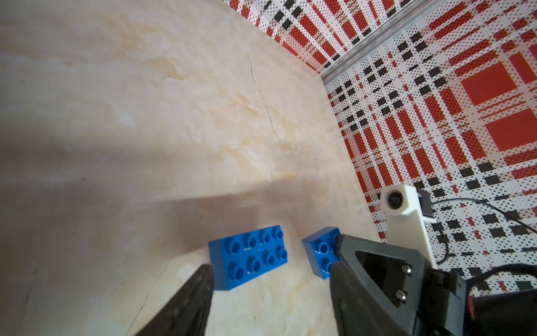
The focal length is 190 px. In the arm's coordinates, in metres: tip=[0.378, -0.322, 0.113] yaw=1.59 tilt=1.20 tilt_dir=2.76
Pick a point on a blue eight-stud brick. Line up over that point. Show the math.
Blue eight-stud brick: pixel (249, 256)
Going straight down, the gripper lands at: (217, 278)
Gap right in the picture: about 0.023 m
Gap up in the picture: about 0.015 m
Picture right, in the arm's axes = (cos(yaw), sin(yaw)) = (cos(1.59), sin(1.59)) = (-0.019, 1.000)
Picture up, in the arm's axes = (-sin(yaw), cos(yaw)) = (-1.000, -0.019)
Move = gap right * picture right + gap up * picture up = 0.023 * (-0.019, 1.000) + 0.015 * (-1.000, -0.019) = (-0.015, 0.023) m
New position = tip + move = (0.378, -0.322) + (-0.015, 0.023) = (0.363, -0.299) m
Length of the move = sqrt((-0.015)^2 + 0.023^2) = 0.027 m
Lined up before moving (within 0.02 m)? 0.027 >= 0.02, so no
